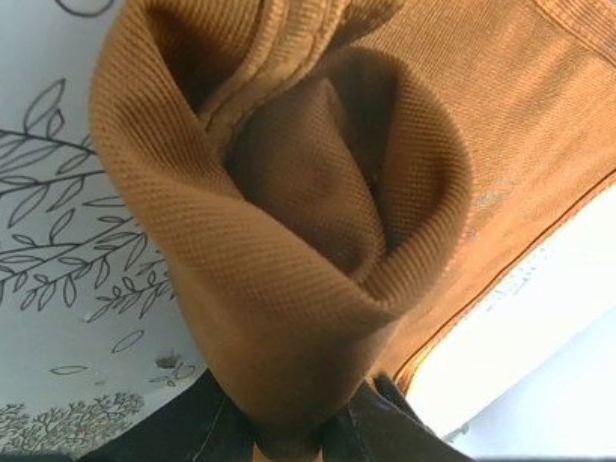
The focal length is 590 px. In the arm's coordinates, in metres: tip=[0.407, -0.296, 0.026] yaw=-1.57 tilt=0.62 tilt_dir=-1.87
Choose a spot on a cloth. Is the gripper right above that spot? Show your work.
Cloth: at (354, 109)
Spot straight below the gripper: (270, 331)
Error right in the image: about 0.015 m
Error up in the image: about 0.072 m
Image right, in the arm's axes = (cos(yaw), sin(yaw)) = (cos(-1.57), sin(-1.57)) = (0.001, -1.000)
Image up, in the arm's axes = (-sin(yaw), cos(yaw)) = (1.000, 0.001)
Move = error right * image right + error up * image up = 0.015 * (0.001, -1.000) + 0.072 * (1.000, 0.001) = (0.072, -0.015) m
Target = tip + move = (0.407, -0.296) + (0.072, -0.015) = (0.479, -0.311) m
Distance to move = sqrt(0.072^2 + (-0.015)^2) = 0.074 m
Lined up (within 0.02 m)? 0.074 >= 0.02, so no
